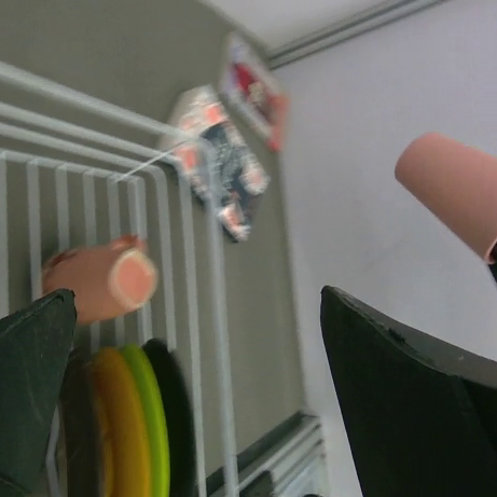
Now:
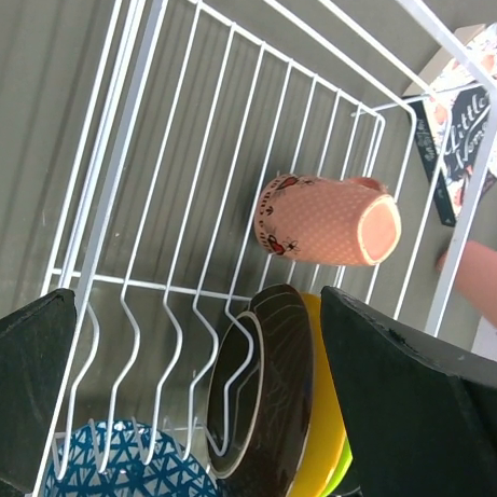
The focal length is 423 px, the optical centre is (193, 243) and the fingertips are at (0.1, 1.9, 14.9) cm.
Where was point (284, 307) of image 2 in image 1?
[72, 372]
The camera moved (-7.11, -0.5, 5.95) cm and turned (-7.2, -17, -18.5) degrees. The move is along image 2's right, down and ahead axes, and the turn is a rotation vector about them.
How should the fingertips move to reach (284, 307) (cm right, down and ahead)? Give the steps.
Match in image 1: (72, 372)
Lens distortion: small
Corrected for the turn = (72, 372) rotated by (7.2, 17, 18.5) degrees = (176, 289)
Parallax in x = 176 − 284 = -108 px
Pixels from centre = 176 − 193 = -17 px
Depth = (focal length × move right − pixels from centre × move ahead) / parallax = (423 × (-7.11) − (-17) × 5.95) / (-108) = (-3007.53 − (-101.15)) / (-108) = -2906.38 / (-108) = 26.9 cm
Right of the camera = (x − centre x) × depth / focal length = (284 − 193) × 26.9 / 423 = 5.8 cm
Down from the camera = (y − centre y) × depth / focal length = (307 − 243) × 26.9 / 423 = 4.1 cm
Offset = (right, down, depth) − fingertips = (5.8, 4.1, 26.9) − (0.1, 1.9, 14.9) = (5.7, 2.2, 12.0) cm
Between the fingers? no
